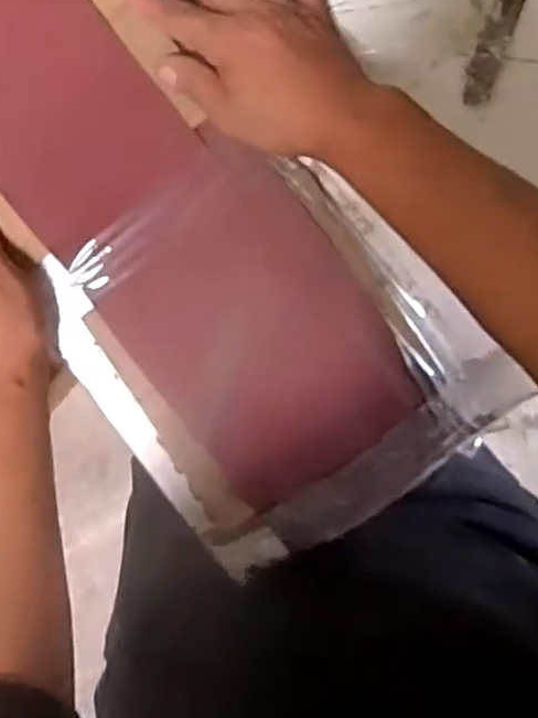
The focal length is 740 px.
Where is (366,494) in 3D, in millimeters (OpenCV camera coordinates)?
(55, 77, 494)

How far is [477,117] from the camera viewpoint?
0.44 meters

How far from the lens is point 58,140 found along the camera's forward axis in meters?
0.41

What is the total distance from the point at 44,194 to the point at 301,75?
0.17 m

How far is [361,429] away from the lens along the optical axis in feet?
1.56

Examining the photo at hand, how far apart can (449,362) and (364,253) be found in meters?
0.08

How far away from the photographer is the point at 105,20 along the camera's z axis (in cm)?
39.3

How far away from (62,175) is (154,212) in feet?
0.20

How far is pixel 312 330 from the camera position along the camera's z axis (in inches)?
17.90

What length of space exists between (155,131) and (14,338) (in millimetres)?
146

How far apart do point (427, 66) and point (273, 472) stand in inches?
10.19

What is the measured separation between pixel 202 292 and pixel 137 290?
0.130ft

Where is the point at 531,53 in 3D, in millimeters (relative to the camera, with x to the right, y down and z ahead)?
(150, -179, 431)

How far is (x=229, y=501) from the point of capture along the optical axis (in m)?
0.48

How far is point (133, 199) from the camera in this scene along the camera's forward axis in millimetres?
430

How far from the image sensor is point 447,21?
418 millimetres

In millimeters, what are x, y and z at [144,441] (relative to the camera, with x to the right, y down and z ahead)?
(-80, 48, 470)

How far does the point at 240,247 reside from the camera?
440 mm
